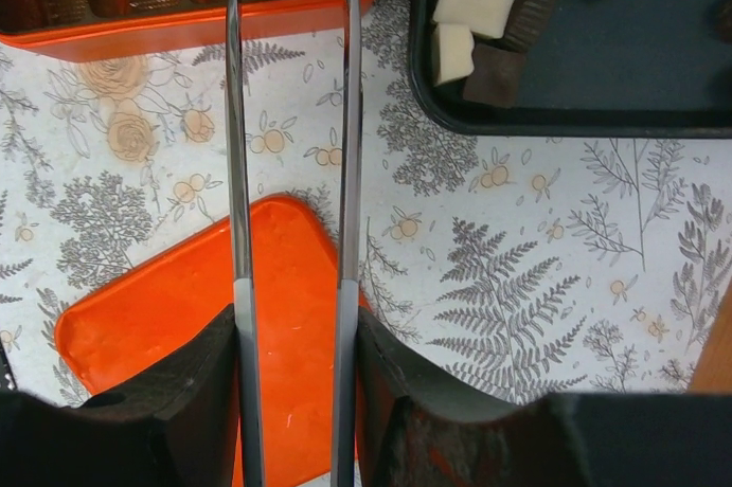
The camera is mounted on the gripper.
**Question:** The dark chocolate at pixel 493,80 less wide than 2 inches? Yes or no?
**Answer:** Yes

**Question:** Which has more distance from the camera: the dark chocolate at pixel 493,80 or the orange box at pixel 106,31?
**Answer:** dark chocolate

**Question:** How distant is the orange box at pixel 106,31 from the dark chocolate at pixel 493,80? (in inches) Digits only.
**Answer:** 7.3

